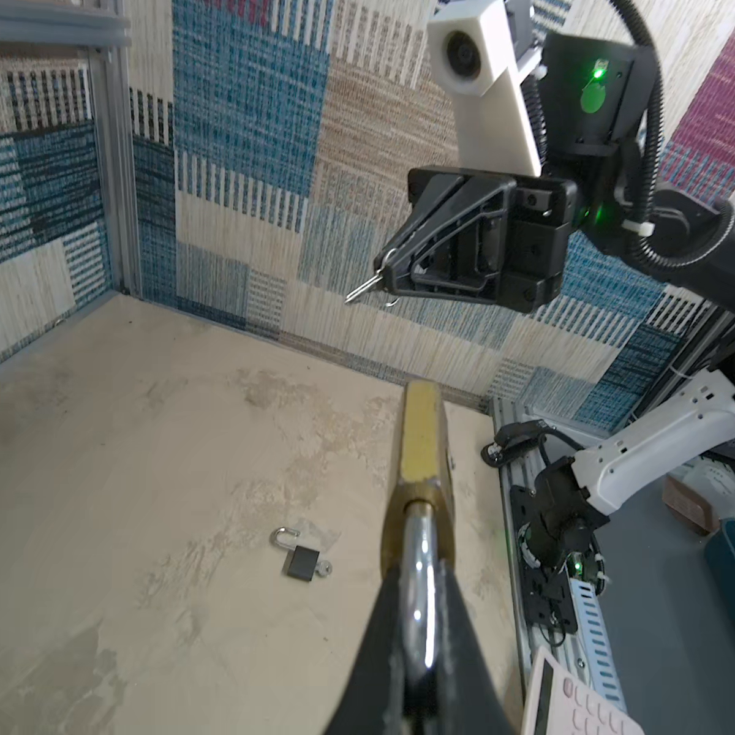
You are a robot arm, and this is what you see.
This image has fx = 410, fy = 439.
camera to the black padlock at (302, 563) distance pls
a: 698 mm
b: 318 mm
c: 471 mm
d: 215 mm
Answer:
c
